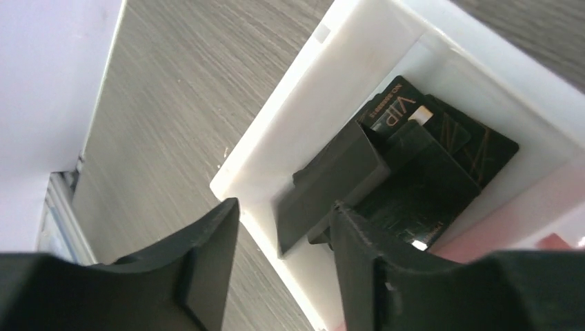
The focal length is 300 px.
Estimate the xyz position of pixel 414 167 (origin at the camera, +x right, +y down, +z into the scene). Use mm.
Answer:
(70, -1, 166)

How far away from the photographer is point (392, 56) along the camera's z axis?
0.541ft

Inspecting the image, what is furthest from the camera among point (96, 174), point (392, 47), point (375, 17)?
point (96, 174)

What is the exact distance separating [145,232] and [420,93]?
1.165 ft

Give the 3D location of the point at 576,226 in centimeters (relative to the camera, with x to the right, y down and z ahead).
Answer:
(8.1, 1.6, 8.3)

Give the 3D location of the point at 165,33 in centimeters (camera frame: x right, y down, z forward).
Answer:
(-13.1, -14.5, 31.6)

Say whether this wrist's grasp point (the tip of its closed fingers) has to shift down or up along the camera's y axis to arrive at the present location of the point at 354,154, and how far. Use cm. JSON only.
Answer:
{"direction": "up", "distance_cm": 2.7}

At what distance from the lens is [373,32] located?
0.137 meters

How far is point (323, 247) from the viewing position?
216mm

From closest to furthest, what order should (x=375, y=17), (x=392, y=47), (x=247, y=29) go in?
(x=375, y=17) < (x=392, y=47) < (x=247, y=29)

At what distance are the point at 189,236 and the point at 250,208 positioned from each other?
0.379 feet

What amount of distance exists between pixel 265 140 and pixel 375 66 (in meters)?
0.074

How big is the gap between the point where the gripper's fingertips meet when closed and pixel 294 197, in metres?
0.060

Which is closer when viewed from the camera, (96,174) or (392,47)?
(392,47)

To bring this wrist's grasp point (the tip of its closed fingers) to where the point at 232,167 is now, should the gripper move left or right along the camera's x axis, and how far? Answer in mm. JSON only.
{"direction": "left", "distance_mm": 27}

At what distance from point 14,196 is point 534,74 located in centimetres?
74.8

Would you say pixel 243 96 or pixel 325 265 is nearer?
pixel 325 265

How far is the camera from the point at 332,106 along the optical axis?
173 millimetres

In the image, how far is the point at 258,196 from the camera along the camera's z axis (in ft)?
0.690

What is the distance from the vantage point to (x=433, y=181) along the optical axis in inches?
6.33

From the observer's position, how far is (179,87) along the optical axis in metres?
0.311

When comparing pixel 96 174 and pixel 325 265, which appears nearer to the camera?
pixel 325 265

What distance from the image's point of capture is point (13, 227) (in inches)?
23.42

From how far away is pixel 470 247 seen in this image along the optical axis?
156mm

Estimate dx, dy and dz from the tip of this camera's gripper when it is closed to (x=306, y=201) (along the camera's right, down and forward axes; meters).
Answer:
(0.015, 0.003, 0.051)

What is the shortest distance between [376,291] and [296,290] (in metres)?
0.131
